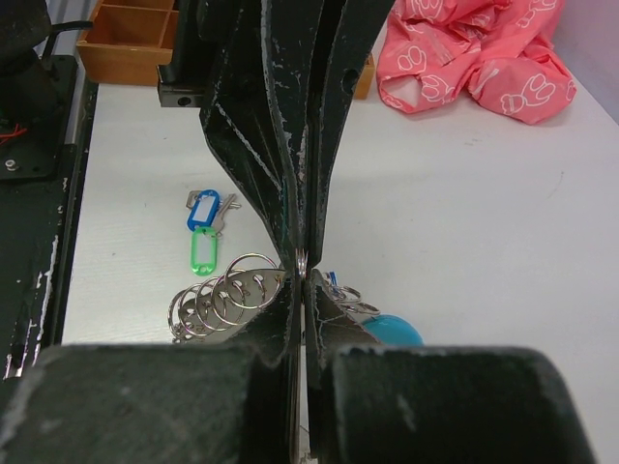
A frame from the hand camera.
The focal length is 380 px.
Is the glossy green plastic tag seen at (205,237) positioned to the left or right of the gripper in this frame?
left
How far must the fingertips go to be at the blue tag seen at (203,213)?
9.4 inches
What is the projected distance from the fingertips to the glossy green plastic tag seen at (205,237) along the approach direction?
5.4 inches
